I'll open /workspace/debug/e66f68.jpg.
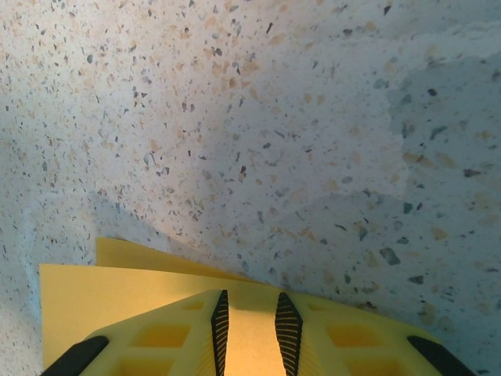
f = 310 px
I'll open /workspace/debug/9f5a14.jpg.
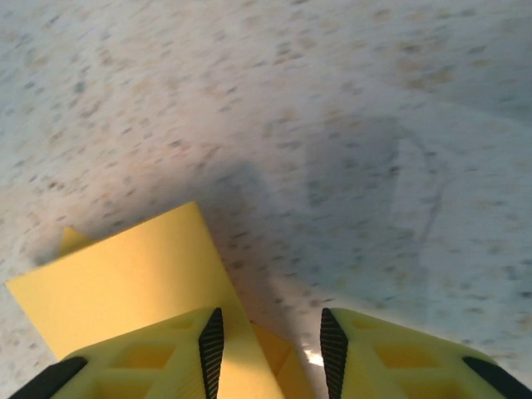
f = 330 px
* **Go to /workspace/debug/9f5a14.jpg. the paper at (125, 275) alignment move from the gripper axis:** Left 1.7 inches; up 0.4 inches
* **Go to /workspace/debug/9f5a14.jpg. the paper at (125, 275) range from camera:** 3.7 inches
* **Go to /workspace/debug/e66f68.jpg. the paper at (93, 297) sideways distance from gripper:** Left 3.0 inches
